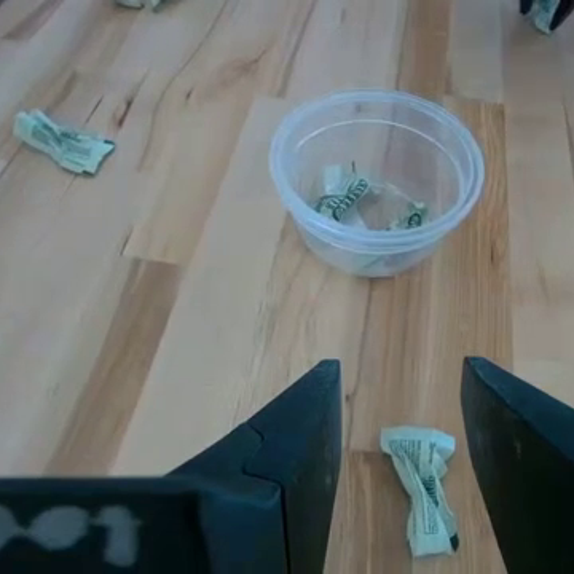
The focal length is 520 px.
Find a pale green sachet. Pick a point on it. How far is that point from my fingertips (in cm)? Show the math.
Where the fingertips would meet: pixel (408, 382), depth ≈ 11.0 cm
Pale green sachet: pixel (75, 149), depth ≈ 31.4 cm
Ahead = object depth - fingertip depth = 31.4 - 11.0 = 20.4 cm
Right of the fingertips ≈ -18.5 cm
Down from the fingertips ≈ -10.7 cm
Total distance = √(ahead² + right² + down²) = √(20.4² + (-18.5)² + (-10.7)²) = 29.5 cm
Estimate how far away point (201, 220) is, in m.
0.296
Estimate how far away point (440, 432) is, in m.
0.237
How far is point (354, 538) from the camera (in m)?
0.211
